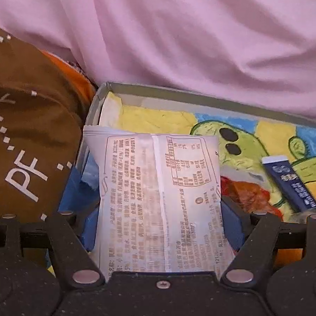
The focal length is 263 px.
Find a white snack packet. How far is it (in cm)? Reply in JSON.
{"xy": [160, 198], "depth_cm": 13.8}
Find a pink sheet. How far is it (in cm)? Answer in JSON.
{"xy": [177, 0], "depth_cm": 29.1}
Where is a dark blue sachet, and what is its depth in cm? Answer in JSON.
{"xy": [290, 184], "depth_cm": 26.6}
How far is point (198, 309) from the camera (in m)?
0.049
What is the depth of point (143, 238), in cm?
12.4
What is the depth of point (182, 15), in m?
0.299
